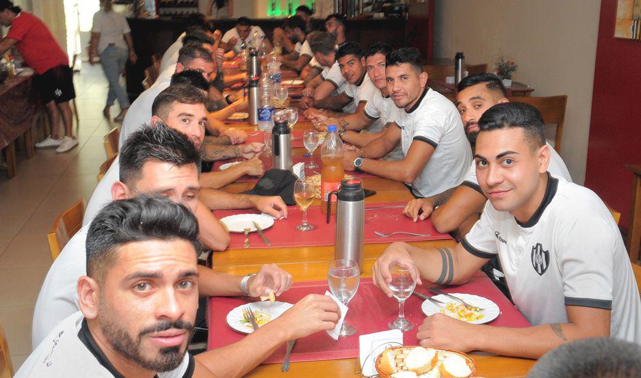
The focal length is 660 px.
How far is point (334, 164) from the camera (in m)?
2.887
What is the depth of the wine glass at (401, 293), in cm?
186.6
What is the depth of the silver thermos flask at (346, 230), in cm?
219.1
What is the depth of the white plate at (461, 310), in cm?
193.5
